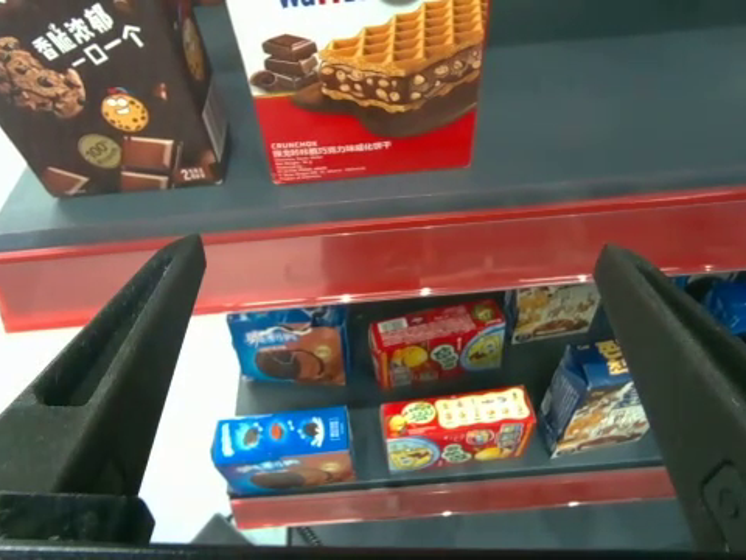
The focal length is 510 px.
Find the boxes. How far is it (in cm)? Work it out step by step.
Position in the image: (359, 78)
Endpoints: (250, 91), (479, 91)
Span in the image = 479 - 250 = 229 px
Physical span ≈ 8.5 cm
Depth = focal length × physical span / span in the image = 510 × 8.5 / 229 = 18.9 cm
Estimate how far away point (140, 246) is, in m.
0.211
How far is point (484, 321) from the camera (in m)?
0.509
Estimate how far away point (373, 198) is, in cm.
20.6
